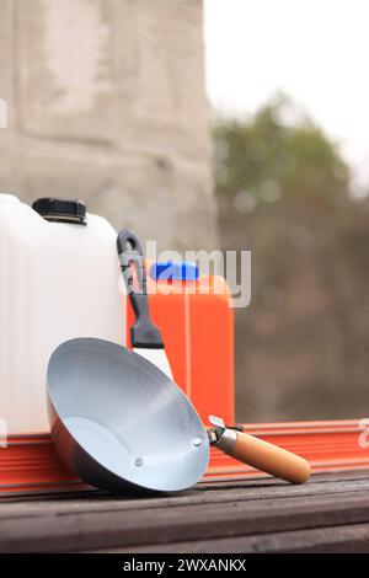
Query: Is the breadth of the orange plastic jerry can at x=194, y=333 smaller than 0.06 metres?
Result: No
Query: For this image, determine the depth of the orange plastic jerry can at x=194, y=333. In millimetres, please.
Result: 1748
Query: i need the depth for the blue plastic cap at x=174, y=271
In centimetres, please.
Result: 176.7
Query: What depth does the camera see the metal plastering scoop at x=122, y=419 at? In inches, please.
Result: 60.6
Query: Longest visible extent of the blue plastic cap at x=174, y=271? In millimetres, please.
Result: 59
